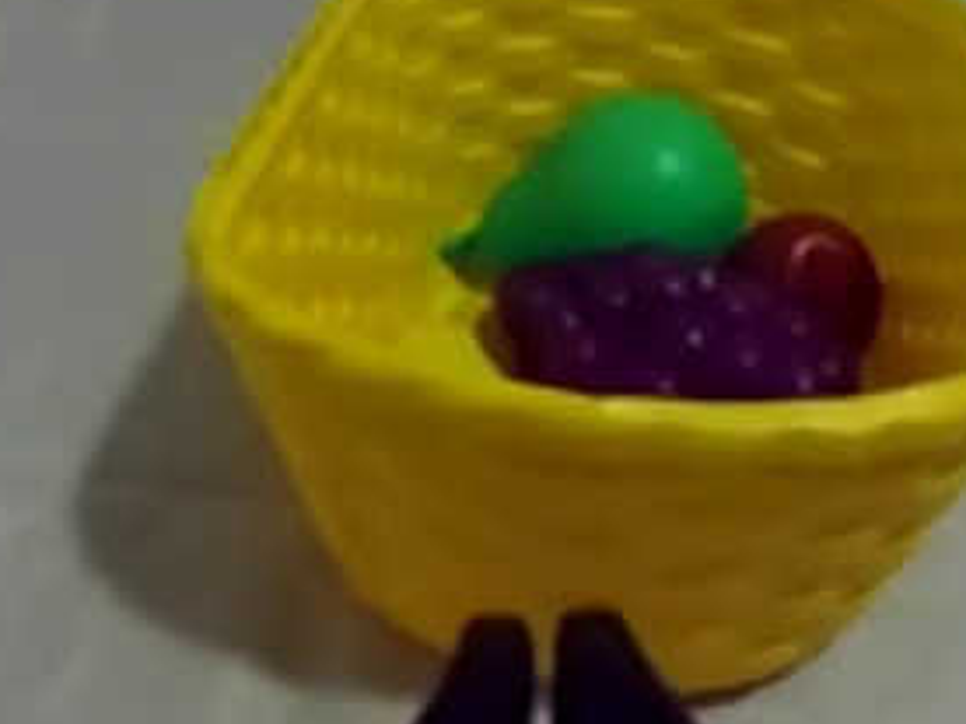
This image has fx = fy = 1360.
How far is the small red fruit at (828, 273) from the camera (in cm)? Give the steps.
Real size ≈ 4.4 cm
Endpoints: (758, 224), (881, 310)
Apparent size = √((881 - 758)² + (310 - 224)²) = 150 px
Depth = focal length · real size / apparent size = 1360 · 4.4 / 150 = 39.9 cm
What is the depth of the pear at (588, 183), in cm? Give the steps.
Real size ≈ 7.8 cm
Endpoints: (491, 197), (740, 162)
Apparent size = √((740 - 491)² + (197 - 162)²) = 251 px
Depth = focal length · real size / apparent size = 1360 · 7.8 / 251 = 42.3 cm
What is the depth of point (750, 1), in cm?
41.0
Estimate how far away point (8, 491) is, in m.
0.362
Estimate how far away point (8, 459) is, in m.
0.372
